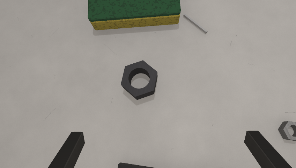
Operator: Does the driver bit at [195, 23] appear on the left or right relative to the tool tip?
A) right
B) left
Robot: A
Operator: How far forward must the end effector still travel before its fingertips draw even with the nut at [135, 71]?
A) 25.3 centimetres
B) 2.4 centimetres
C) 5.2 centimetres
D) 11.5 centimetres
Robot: D
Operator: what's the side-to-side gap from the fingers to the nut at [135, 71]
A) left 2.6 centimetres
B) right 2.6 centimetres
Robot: A
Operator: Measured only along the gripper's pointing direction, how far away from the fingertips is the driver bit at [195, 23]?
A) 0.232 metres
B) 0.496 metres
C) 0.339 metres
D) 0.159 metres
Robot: D
